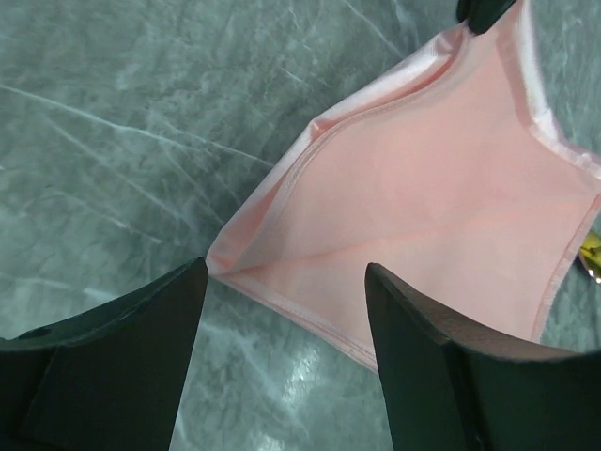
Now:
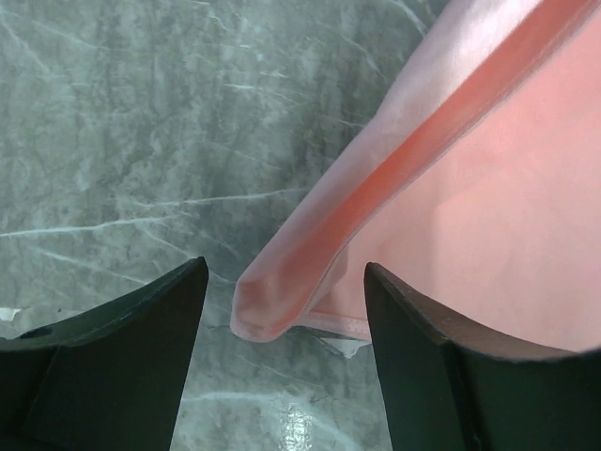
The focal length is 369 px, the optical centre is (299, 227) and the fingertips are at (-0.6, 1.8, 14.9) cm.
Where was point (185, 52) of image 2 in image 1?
[258, 25]
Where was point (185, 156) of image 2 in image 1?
[226, 106]
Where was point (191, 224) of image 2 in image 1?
[209, 162]
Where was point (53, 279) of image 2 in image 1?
[52, 154]
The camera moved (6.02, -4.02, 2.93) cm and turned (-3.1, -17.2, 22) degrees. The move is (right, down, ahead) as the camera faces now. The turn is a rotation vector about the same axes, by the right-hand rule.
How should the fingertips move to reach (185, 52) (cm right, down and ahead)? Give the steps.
In image 1: (258, 25)
Lens distortion: small
With the camera's turn undone = (258, 25) rotated by (3.1, 17.2, -22) degrees = (289, 13)
Disparity in x = 289 - 185 = 104 px
Pixels from centre = 289 - 299 = -10 px
Depth = (focal length · move right - pixels from centre · move ahead) / disparity = (369 · 6.02 - (-10) · 2.93) / 104 = (2221.38 - (-29.3)) / 104 = 2250.68 / 104 = 21.6 cm
Right of the camera ≈ -6.7 cm
Down from the camera ≈ -10.4 cm
From the fingertips = (right, down, depth) - fingertips = (-6.7, -10.4, 21.6) - (-0.6, 1.8, 14.9) = (-6.1, -12.2, 6.7) cm
Between the fingers? no
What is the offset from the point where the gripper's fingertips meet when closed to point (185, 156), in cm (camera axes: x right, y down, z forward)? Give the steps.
In image 1: (226, 106)
Lens distortion: small
With the camera's turn undone = (226, 106) rotated by (3.1, 17.2, -22) degrees = (292, 103)
Disparity in x = 292 - 185 = 107 px
Pixels from centre = 292 - 299 = -7 px
Depth = (focal length · move right - pixels from centre · move ahead) / disparity = (369 · 6.02 - (-7) · 2.93) / 107 = (2221.38 - (-20.51)) / 107 = 2241.89 / 107 = 21.0 cm
Right of the camera = (x - centre x) · depth / focal length = (185 - 299) · 21.0 / 369 = -6.5 cm
Down from the camera = (y - centre y) · depth / focal length = (156 - 227) · 21.0 / 369 = -4.0 cm
From the fingertips = (right, down, depth) - fingertips = (-6.5, -4.0, 21.0) - (-0.6, 1.8, 14.9) = (-5.9, -5.8, 6.1) cm
Between the fingers? no
